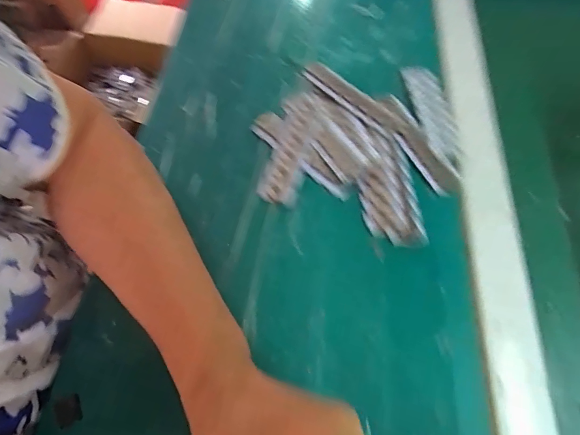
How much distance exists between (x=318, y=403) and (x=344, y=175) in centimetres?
18.9

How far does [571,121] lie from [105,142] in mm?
833

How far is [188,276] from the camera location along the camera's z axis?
0.852 feet

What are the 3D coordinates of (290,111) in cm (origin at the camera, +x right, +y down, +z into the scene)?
(-0.1, -10.6, 37.2)

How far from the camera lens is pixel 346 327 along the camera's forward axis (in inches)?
11.40

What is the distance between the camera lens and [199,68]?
15.90 inches

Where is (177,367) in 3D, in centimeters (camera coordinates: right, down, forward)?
(-7.0, 9.1, 22.9)

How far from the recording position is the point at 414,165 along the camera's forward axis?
35.1cm

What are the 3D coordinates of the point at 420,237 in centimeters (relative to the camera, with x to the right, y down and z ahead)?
(10.3, 1.5, 32.1)

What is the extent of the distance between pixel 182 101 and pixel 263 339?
246 mm

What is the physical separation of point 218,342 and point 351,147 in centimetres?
20.5

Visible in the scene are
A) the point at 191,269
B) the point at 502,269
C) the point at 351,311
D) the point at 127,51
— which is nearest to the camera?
the point at 191,269

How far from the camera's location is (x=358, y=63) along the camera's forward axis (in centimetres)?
41.7

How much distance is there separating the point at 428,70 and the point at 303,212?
20.9 cm

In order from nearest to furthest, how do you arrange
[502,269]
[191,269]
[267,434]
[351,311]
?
[267,434] < [191,269] < [351,311] < [502,269]

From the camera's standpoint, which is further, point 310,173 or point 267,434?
point 310,173

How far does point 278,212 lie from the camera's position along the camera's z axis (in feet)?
1.07

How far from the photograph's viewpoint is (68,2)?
1.28 m

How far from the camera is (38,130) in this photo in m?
0.23

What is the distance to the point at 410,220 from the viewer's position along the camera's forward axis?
0.33 meters

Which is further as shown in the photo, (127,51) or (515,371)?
(127,51)

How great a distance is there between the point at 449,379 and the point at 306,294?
0.11 metres

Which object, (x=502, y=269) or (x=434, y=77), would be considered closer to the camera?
(x=502, y=269)
